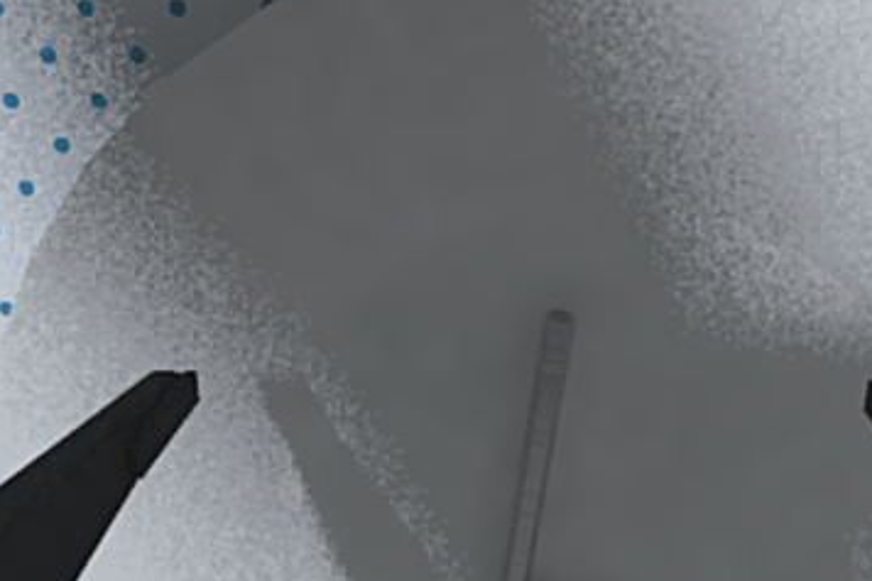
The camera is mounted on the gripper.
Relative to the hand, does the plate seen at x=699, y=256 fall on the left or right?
I'd say right.
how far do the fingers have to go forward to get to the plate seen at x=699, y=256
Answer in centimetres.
2.9 cm or so.
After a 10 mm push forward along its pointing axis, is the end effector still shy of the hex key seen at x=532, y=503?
Yes
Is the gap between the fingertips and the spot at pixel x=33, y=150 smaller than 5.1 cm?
No
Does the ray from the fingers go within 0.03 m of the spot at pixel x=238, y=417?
No
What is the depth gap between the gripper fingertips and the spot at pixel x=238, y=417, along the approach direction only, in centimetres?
Roughly 2.6 cm.
